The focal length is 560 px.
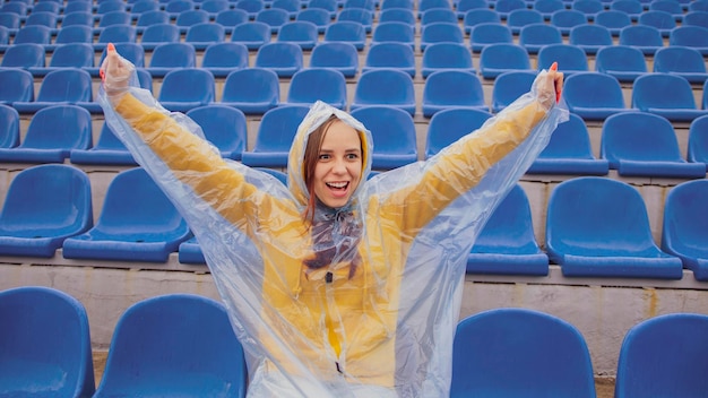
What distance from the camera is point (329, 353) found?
113cm

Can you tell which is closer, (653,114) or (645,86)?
(653,114)

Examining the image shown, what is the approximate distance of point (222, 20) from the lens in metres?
5.58

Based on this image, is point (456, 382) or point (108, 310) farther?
point (108, 310)

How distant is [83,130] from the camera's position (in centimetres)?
316

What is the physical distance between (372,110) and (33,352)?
2.04 metres

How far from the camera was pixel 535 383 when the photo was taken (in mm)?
1456

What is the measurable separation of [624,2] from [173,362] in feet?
19.1

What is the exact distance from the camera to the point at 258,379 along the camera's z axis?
1.17 m

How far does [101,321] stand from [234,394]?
0.89m

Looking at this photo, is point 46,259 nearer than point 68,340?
No

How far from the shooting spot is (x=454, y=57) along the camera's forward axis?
4.29 meters

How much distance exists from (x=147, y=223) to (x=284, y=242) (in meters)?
1.49

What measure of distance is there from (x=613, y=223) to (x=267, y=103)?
80.4 inches

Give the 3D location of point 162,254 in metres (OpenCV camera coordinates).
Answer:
(-0.72, 0.21, 2.12)

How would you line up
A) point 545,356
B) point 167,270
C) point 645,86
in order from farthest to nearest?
1. point 645,86
2. point 167,270
3. point 545,356

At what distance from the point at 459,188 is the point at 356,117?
1.94 metres

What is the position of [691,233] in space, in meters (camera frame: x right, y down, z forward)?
(1.38, 0.14, 2.30)

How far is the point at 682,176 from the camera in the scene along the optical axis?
2.59m

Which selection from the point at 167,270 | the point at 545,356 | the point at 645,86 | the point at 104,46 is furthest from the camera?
the point at 104,46

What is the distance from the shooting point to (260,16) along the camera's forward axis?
554 cm

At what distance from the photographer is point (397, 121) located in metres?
3.07

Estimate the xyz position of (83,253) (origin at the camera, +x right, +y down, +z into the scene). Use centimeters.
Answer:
(-105, 21, 217)
